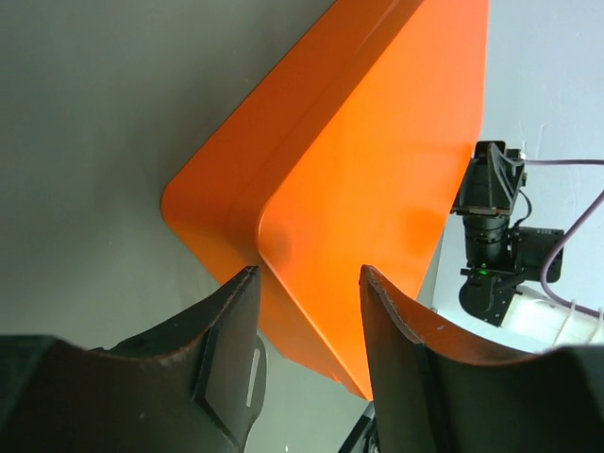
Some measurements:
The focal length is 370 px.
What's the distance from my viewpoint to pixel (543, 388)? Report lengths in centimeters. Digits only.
3.8
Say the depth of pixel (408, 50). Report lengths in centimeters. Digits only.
21.1
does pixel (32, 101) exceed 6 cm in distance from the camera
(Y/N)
Y
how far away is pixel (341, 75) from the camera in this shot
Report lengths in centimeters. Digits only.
18.3
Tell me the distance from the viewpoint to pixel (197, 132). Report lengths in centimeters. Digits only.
18.0
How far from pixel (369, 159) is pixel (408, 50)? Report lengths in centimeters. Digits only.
7.2
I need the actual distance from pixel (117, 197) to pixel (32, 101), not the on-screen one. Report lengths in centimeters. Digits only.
4.5
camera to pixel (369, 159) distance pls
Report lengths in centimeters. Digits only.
19.7
